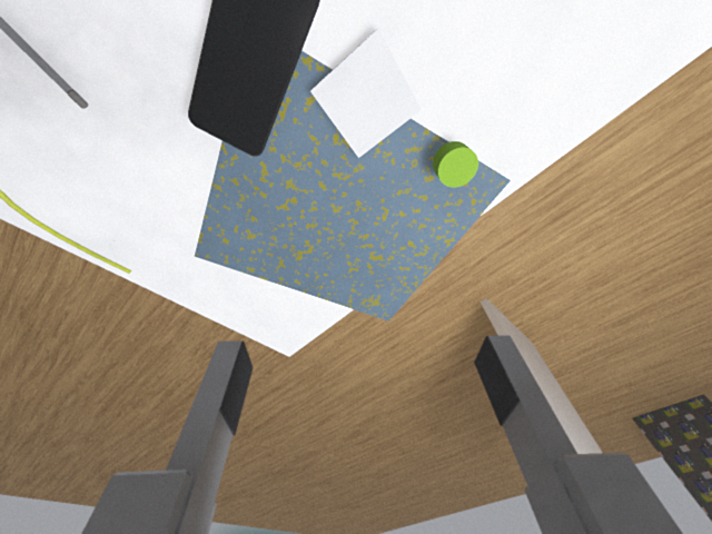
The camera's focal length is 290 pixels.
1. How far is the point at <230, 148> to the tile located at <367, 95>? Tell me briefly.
Straight line: 0.143 m.
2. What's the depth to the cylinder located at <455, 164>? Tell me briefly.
It's roughly 0.290 m from the lens.
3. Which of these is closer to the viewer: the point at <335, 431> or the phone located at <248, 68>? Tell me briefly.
Closer: the phone located at <248, 68>
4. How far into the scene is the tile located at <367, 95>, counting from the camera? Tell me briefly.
Depth: 0.262 m.
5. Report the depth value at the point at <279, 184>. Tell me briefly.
Depth: 0.316 m.
